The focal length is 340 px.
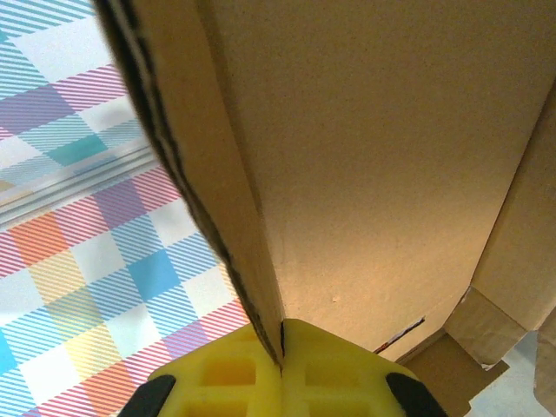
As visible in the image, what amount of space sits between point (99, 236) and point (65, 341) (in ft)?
0.73

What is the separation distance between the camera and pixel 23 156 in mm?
543

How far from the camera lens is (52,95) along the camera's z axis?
0.44 m

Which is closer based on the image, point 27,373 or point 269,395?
point 269,395

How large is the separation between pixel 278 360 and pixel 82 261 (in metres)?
0.77

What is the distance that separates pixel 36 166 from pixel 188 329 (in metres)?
0.43

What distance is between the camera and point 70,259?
71.4cm

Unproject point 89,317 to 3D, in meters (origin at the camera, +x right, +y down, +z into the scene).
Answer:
(-0.386, 0.225, 0.706)

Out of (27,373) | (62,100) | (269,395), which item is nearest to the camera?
(269,395)

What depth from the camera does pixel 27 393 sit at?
26.29 inches

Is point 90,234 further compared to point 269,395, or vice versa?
point 90,234

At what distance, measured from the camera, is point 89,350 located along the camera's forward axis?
0.70m

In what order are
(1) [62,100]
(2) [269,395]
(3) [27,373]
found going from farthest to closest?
(3) [27,373] > (1) [62,100] > (2) [269,395]

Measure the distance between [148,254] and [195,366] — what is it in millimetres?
729

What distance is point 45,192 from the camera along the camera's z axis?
2.288 ft

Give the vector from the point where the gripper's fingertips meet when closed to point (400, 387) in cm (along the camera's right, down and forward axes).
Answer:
(2.1, -0.4, -3.3)

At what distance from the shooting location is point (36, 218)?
711 mm

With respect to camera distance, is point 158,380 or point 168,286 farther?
point 168,286

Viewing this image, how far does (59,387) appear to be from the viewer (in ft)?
2.23

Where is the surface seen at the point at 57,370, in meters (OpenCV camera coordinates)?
(-0.437, 0.325, 0.682)

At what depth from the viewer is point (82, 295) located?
2.326ft

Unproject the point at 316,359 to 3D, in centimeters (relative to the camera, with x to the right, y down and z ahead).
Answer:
(0.9, 3.1, 7.1)

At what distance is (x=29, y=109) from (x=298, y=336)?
51.3 cm

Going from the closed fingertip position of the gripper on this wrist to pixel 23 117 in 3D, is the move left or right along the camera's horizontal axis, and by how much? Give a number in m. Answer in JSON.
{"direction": "left", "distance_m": 0.337}

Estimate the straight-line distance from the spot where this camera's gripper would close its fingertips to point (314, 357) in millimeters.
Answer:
23

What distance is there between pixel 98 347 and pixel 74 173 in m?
0.36

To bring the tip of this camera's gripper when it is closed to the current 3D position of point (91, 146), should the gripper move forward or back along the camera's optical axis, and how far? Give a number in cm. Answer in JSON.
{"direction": "forward", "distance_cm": 53.1}
